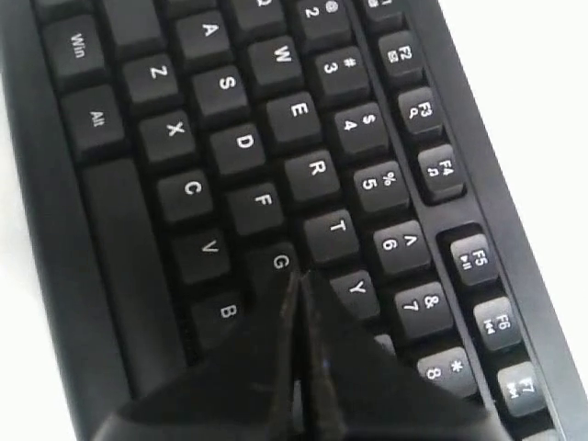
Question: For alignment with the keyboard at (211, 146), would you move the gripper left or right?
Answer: left

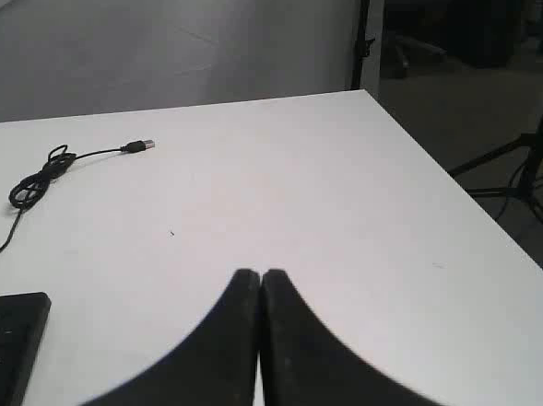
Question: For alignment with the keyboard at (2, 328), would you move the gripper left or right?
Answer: left

